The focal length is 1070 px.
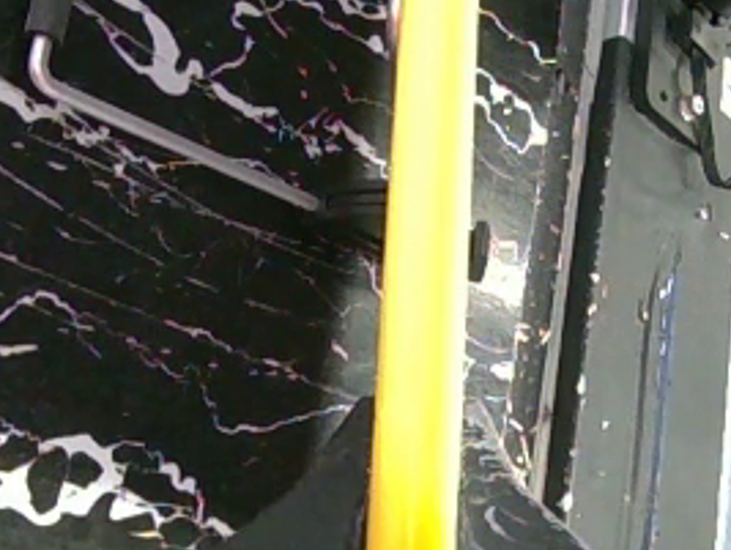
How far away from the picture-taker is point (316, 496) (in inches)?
4.23

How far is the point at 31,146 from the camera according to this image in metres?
0.295

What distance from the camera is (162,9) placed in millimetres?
329

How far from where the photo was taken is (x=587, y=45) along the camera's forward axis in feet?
1.606

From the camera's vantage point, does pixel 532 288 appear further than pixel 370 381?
Yes

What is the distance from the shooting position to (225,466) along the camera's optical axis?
326mm

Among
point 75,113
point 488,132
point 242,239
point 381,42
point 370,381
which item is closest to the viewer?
point 75,113

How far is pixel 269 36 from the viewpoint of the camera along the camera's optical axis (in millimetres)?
357

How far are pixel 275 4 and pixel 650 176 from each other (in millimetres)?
225

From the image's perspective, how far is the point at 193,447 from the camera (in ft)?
1.045

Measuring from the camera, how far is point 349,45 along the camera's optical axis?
15.02 inches

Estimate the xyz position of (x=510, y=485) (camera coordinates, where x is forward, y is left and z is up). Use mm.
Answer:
(112, -15, -22)

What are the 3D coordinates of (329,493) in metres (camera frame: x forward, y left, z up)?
(0.108, 0.003, -0.022)

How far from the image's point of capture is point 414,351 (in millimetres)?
83

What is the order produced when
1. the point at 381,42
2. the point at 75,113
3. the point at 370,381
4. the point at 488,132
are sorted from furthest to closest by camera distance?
the point at 488,132 > the point at 381,42 > the point at 370,381 > the point at 75,113

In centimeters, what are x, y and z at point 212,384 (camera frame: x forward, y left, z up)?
(32.6, 4.6, -3.3)

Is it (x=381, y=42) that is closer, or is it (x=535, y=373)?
(x=381, y=42)

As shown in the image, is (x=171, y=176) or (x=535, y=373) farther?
(x=535, y=373)

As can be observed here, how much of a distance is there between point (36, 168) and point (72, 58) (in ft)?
0.113

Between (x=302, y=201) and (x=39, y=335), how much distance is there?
0.334 ft

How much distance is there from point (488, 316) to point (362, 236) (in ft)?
0.260

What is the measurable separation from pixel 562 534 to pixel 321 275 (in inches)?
10.49

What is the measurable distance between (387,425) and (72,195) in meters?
0.236
